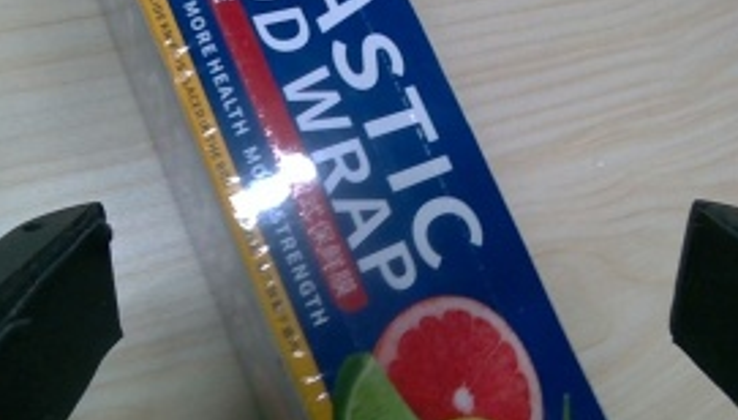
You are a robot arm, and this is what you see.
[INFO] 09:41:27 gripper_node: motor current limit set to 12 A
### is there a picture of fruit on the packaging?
Yes, there's fruit printed on it.

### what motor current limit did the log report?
12 A

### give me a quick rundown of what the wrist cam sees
A long, mostly blue plastic wrap box lies diagonally across a light wooden surface, with glare on its edge. Two dark gripper fingers are visible at the left and right edges, one on each side of the box.

### Determine whether the box at [344, 173] is located at a distance greater than 4.4 centimeters from the camera.
Yes.

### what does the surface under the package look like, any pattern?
It has a pale wood grain pattern with fine streaks.

